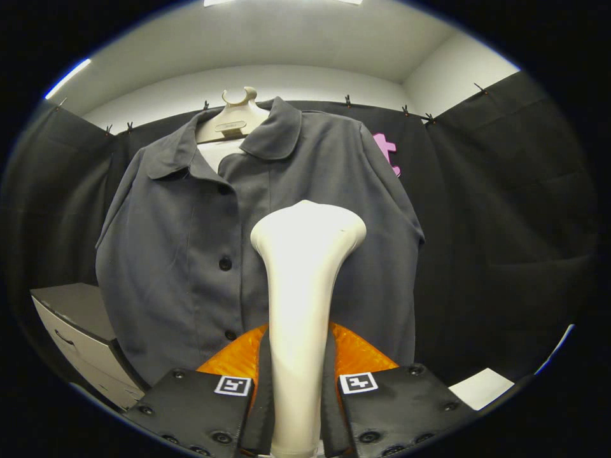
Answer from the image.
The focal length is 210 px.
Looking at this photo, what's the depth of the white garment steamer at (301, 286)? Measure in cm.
12.5 centimeters
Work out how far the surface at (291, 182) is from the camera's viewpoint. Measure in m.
0.247 meters
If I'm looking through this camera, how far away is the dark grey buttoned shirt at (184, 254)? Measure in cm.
22.3 centimeters
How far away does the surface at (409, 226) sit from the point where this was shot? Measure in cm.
20.2 centimeters
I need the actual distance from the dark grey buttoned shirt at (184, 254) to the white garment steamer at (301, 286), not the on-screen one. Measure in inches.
6.9 inches
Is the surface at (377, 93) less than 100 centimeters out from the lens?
Nope
